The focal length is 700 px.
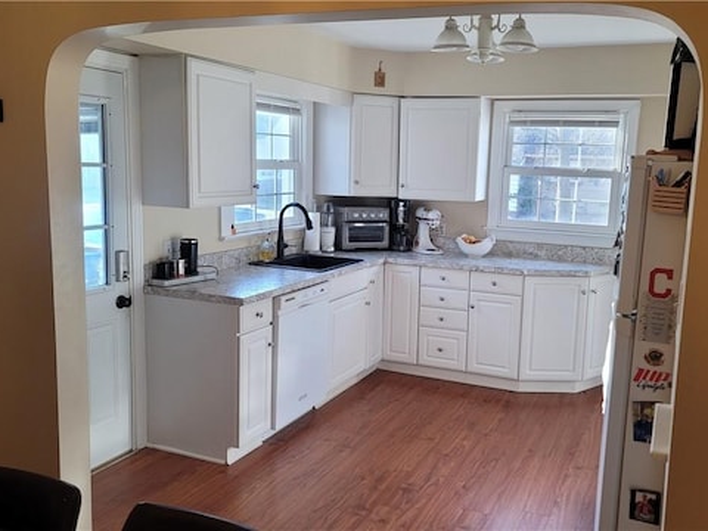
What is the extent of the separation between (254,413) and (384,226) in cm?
212

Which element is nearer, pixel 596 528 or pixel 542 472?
pixel 596 528

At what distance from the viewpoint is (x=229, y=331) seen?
3.58m

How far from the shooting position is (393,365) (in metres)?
5.30

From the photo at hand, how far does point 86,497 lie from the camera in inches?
108

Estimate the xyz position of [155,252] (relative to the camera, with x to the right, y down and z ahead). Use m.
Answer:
(-1.07, -0.07, 3.83)

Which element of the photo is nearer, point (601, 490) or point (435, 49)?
point (601, 490)

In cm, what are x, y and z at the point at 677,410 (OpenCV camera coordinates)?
(87, 39, 183)

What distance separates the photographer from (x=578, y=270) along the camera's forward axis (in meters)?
4.65

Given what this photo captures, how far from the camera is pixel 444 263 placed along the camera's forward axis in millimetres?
4905

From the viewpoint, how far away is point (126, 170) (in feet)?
11.8

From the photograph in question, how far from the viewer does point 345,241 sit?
5289mm

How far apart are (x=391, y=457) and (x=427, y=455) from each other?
206 millimetres

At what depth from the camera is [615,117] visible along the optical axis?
192 inches

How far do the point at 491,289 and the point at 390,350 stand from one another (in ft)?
3.06

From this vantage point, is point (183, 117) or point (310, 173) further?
point (310, 173)

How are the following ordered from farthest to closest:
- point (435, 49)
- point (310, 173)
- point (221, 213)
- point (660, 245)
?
1. point (310, 173)
2. point (221, 213)
3. point (435, 49)
4. point (660, 245)

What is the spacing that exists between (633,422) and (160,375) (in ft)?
7.96

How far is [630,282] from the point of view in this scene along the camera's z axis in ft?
8.32

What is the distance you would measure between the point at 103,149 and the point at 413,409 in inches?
96.7

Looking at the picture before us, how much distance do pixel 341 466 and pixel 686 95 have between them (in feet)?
7.99

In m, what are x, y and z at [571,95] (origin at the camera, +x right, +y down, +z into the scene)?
(1.52, -1.19, 4.78)

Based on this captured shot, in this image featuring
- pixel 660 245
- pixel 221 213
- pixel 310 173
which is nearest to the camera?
pixel 660 245
